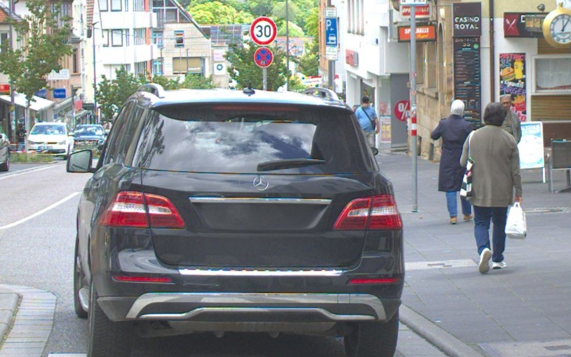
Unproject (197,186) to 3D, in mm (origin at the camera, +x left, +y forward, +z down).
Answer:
(501, 10889, 44)

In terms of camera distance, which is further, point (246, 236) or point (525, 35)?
point (525, 35)

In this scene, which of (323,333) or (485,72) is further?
(485,72)

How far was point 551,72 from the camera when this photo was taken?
45807 millimetres

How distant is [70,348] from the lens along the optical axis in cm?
1290

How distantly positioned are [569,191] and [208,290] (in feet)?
72.0

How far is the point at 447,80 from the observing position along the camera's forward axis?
49679 mm

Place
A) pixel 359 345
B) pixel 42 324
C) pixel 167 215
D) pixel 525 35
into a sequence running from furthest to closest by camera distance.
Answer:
pixel 525 35 > pixel 42 324 > pixel 359 345 > pixel 167 215

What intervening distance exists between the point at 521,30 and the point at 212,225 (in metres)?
35.4

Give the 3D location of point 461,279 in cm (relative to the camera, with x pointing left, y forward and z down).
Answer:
(-165, 1785, 94)

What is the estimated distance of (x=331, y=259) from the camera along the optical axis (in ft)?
35.9

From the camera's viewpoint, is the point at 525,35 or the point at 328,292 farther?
the point at 525,35

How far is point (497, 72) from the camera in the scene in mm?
45482

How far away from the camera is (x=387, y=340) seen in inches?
453

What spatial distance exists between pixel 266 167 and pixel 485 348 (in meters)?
2.80

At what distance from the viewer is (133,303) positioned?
1083 cm

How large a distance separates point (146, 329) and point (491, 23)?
35.1 metres

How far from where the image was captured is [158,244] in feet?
35.6

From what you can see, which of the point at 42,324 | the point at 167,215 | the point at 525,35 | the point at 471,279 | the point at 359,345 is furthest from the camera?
the point at 525,35

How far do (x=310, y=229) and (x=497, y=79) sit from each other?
115ft

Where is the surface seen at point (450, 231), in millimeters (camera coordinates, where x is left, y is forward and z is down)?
(-2080, 24076, 673)

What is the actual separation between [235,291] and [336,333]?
0.75 meters

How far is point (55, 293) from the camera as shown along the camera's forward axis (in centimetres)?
1699
